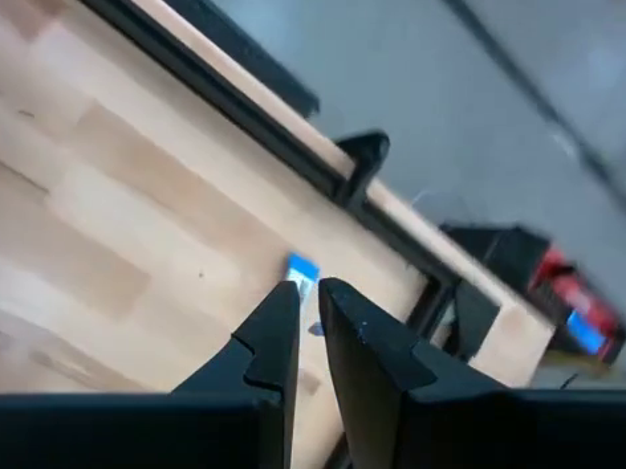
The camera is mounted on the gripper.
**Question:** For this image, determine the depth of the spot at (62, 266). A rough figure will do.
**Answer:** ~0.3 meters.

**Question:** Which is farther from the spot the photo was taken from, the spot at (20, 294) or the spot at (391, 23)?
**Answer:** The spot at (391, 23).

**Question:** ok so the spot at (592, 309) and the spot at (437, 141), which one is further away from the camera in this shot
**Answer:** The spot at (437, 141).

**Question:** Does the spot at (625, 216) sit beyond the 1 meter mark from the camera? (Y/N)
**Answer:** Y.

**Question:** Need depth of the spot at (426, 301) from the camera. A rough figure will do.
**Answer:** ~0.4 meters.

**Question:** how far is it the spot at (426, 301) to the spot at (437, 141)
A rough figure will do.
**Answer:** ~1.2 meters.

